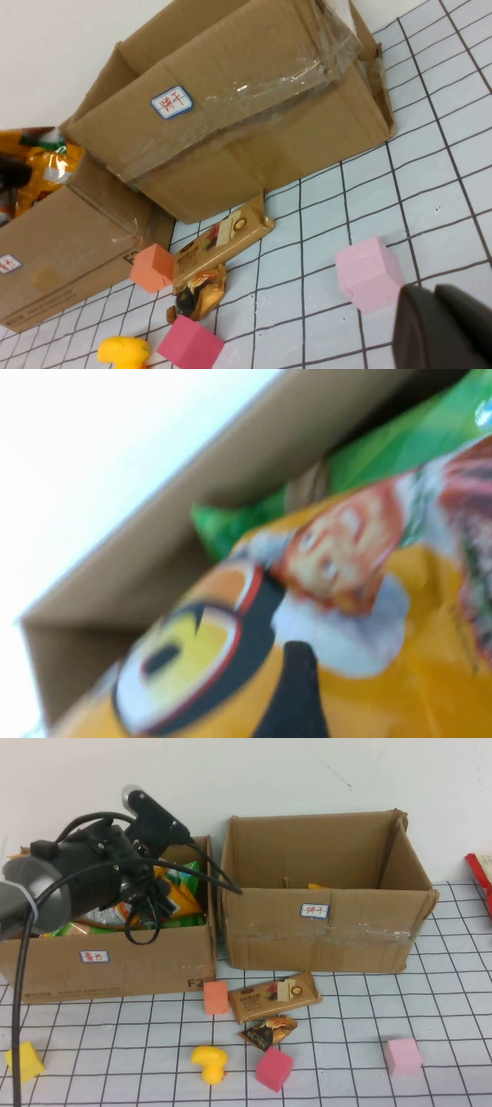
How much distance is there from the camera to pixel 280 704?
3.24 inches

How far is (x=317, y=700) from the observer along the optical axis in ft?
0.275
